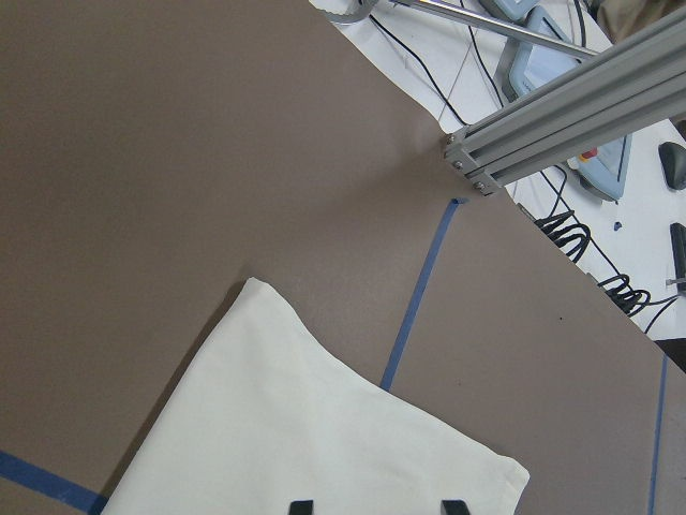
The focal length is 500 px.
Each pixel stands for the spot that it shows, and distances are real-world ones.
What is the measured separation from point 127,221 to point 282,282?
110 millimetres

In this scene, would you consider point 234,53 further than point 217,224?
Yes

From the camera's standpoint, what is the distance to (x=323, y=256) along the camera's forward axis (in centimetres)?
38.2

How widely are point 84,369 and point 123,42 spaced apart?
21.3 centimetres

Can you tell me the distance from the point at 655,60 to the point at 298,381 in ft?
1.09

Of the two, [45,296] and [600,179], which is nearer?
[45,296]

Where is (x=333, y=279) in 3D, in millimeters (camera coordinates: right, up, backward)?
(-7, -15, -383)

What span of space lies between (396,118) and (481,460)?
0.31 metres

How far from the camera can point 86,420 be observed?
0.27 meters

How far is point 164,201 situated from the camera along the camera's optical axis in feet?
1.06

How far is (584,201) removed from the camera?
2.717 ft

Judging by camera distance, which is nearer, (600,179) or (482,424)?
(482,424)

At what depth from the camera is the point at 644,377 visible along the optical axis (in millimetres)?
612

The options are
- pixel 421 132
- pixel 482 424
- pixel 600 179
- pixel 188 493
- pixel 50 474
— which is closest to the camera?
pixel 50 474

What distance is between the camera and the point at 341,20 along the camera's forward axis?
1.923 ft

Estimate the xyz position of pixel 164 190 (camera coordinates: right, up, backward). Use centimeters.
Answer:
(-11.6, 4.5, -32.4)

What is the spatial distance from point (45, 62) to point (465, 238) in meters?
0.36

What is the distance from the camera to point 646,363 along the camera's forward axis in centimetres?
62.4

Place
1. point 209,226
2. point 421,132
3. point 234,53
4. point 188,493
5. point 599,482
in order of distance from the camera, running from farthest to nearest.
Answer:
point 599,482 > point 421,132 > point 234,53 > point 209,226 > point 188,493

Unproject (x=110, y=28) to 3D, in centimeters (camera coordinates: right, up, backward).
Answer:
(-15.4, 15.3, -32.8)

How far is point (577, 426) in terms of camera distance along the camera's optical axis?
1.684 feet

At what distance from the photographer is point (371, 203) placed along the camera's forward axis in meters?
0.42

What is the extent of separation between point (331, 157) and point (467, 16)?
417 millimetres
